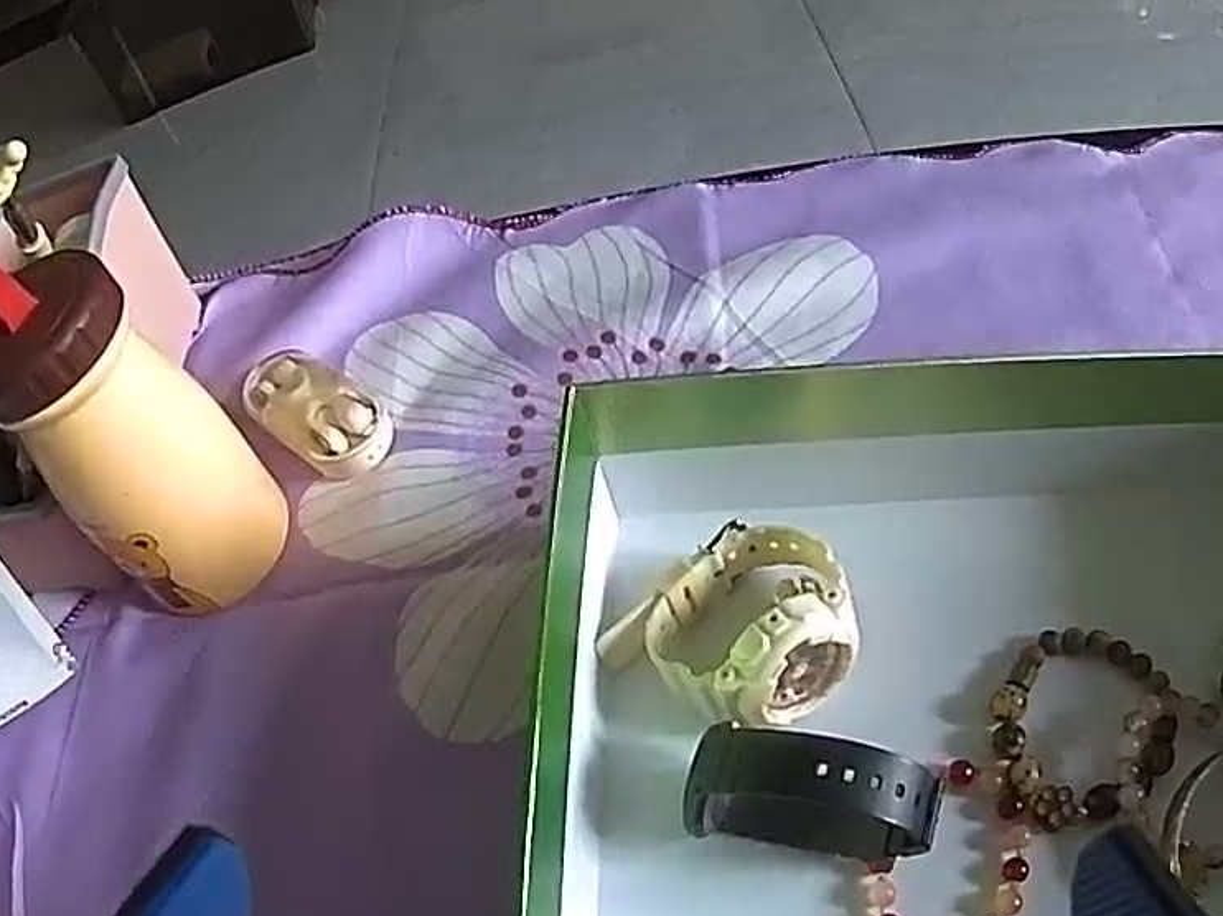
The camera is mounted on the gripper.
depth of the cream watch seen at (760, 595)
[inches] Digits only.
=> 12.2
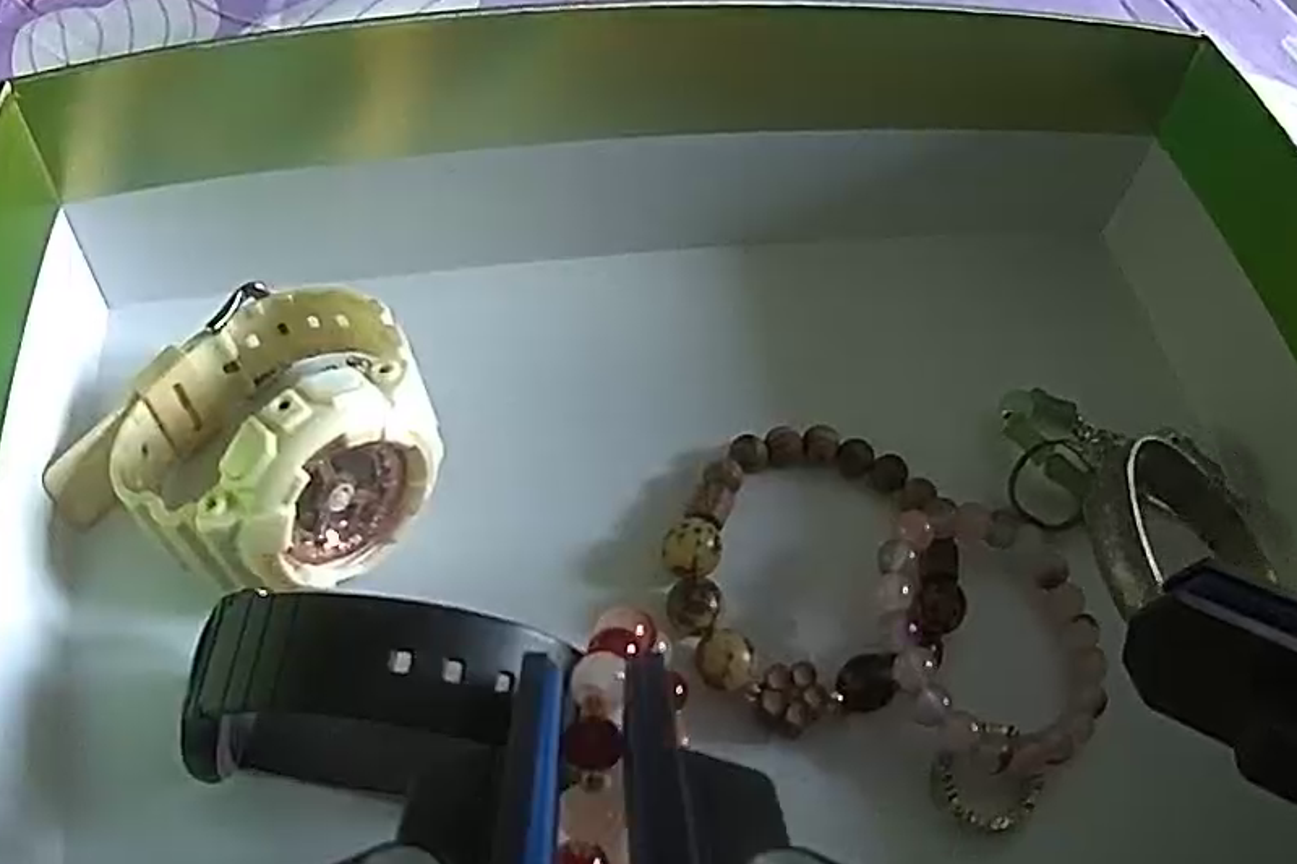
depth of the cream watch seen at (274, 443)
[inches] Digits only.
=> 6.3
